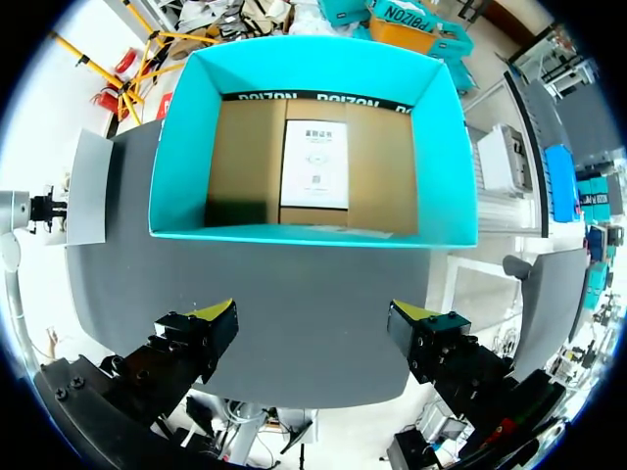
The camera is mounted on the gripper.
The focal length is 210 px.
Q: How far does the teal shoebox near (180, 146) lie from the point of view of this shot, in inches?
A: Maybe 9.2 inches.
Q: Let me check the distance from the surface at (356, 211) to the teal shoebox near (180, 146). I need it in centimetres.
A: approx 29.8 centimetres
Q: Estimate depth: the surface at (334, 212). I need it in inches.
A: The depth is 13.6 inches.
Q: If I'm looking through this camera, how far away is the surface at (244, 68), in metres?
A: Looks like 0.248 metres.
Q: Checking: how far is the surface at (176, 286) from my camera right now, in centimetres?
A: Roughly 34.8 centimetres from the viewpoint.
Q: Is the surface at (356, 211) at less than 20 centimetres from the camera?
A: no
